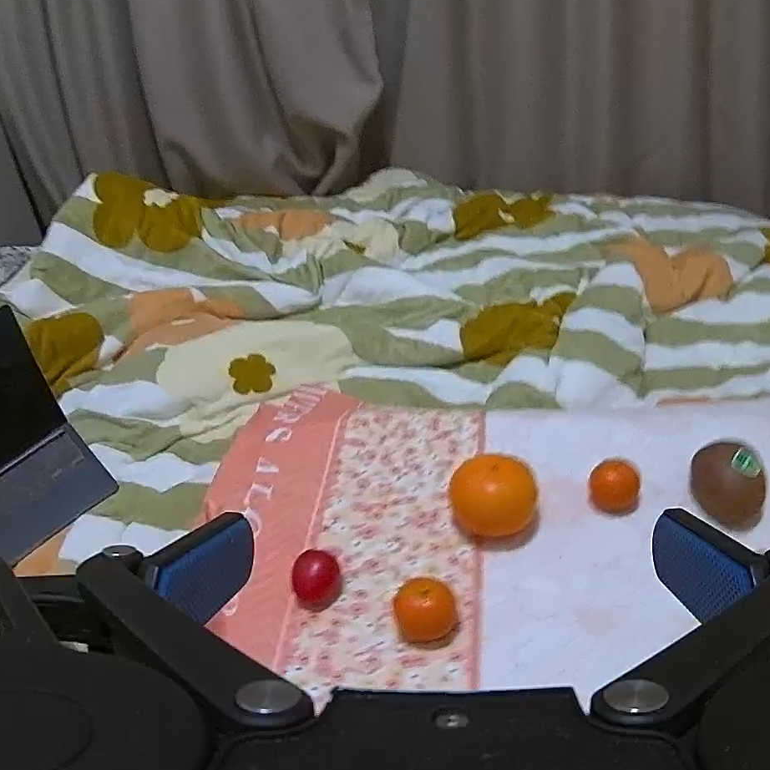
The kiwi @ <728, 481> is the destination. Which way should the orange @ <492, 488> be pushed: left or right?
Right.
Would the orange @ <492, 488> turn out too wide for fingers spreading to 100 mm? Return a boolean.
False
